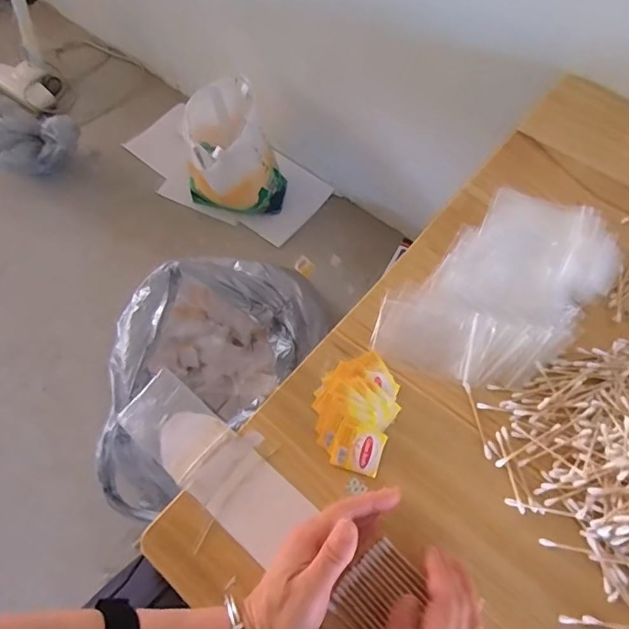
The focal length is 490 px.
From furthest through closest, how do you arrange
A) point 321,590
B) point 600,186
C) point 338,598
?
point 600,186, point 338,598, point 321,590

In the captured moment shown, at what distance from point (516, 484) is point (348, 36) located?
3.982 ft

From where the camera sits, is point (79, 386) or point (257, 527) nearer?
point (257, 527)

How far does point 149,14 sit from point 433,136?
4.270ft

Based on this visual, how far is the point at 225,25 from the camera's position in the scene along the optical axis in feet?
6.964

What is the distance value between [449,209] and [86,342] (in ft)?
4.760

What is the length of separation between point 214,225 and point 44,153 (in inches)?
49.09

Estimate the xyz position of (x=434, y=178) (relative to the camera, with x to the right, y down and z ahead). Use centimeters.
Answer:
(34.8, -39.4, 141.2)

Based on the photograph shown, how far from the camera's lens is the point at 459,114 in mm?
1325

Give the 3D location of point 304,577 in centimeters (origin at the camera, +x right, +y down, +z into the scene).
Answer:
(-0.7, 18.3, 34.0)

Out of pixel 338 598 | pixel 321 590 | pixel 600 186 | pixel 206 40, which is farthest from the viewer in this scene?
pixel 206 40

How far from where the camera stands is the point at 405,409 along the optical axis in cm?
49.8

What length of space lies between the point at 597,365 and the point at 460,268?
16.7 centimetres

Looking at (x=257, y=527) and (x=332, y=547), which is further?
(x=257, y=527)

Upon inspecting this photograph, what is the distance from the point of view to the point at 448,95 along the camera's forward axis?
1.300m

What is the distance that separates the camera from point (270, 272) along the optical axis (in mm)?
1185

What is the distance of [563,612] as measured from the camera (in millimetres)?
407

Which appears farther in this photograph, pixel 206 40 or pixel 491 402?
pixel 206 40

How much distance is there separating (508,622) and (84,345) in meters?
1.582

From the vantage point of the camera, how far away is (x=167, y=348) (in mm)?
1206

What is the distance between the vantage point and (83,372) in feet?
5.295

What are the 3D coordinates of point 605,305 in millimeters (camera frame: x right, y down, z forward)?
(319, -10, 536)

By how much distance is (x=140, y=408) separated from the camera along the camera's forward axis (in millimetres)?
500
